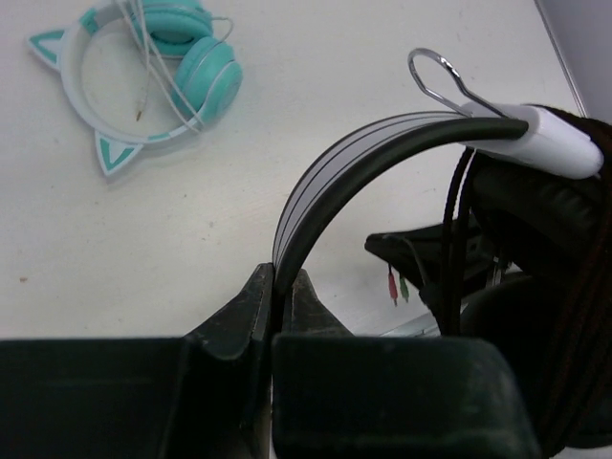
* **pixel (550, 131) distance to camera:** 114 mm
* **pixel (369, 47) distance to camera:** 547 mm
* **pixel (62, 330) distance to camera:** 394 mm
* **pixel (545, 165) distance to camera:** 124 mm
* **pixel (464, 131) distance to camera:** 111 mm
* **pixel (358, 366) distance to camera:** 33 mm
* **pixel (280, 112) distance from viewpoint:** 495 mm
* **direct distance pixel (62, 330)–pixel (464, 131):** 433 mm
